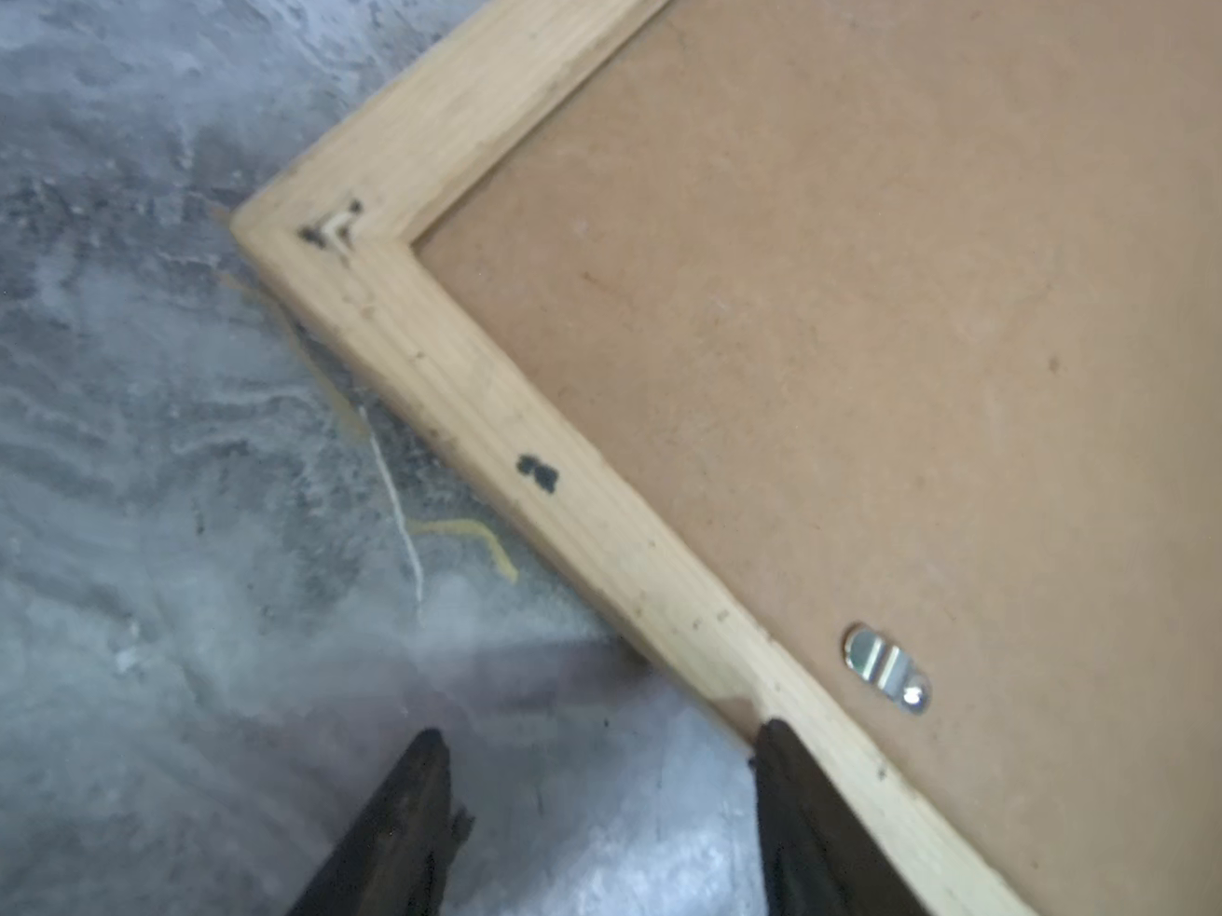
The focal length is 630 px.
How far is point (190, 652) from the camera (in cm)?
8.9
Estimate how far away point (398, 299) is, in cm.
8.7
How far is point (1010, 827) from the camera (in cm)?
12.4
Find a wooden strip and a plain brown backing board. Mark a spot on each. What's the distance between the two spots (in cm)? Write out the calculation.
Wooden strip: pixel (365, 298), depth ≈ 8.5 cm
Plain brown backing board: pixel (999, 255), depth ≈ 13.9 cm
Gap across the image ≈ 12.2 cm
Depth gap = 13.9 - 8.5 = 5.4 cm
Distance = sqrt(gap across the image^2 + depth gap^2) = sqrt(12.2^2 + 5.4^2) = 13.3 cm
